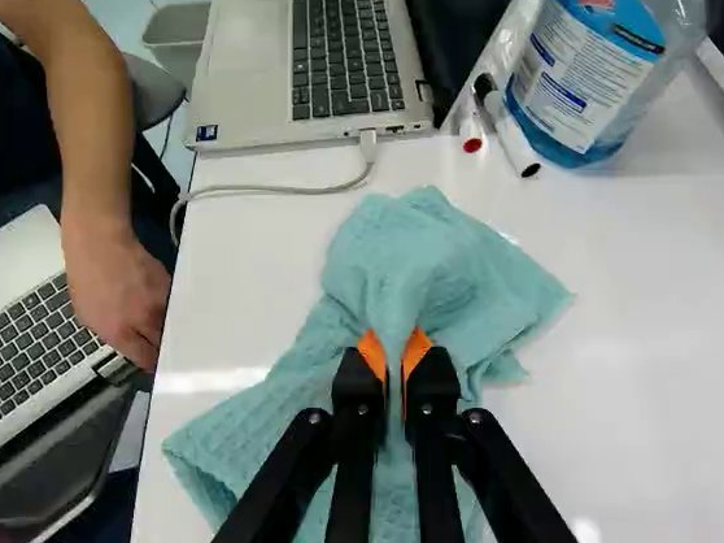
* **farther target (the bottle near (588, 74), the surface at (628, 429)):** the bottle near (588, 74)
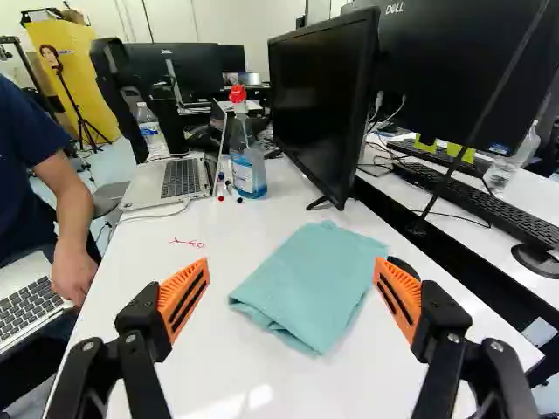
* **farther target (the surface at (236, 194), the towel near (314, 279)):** the surface at (236, 194)
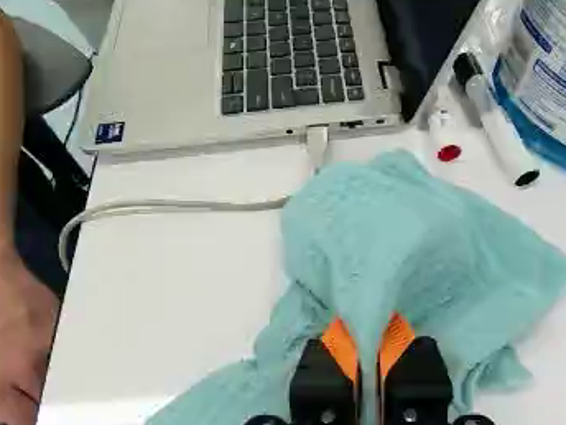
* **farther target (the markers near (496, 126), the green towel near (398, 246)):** the markers
